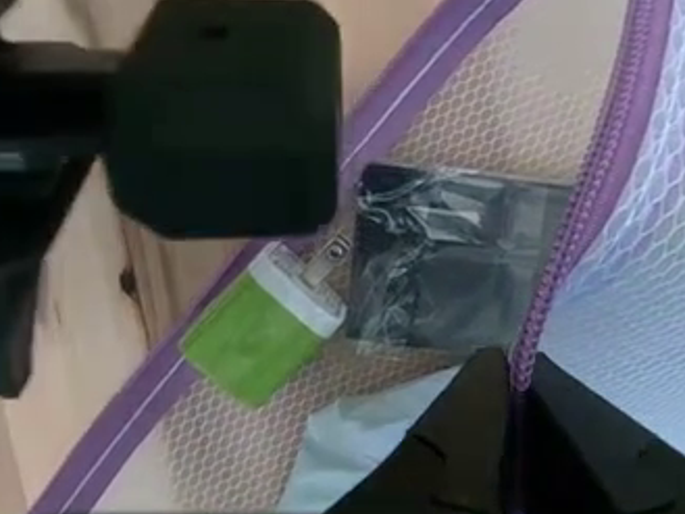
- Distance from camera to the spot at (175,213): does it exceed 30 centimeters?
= no
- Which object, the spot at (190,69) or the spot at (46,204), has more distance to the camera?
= spot at (46,204)
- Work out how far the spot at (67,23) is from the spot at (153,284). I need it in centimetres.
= 8.7
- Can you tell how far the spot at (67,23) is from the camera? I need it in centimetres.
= 23.2
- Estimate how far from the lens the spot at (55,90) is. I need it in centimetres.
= 13.9
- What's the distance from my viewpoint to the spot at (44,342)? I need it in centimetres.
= 24.2
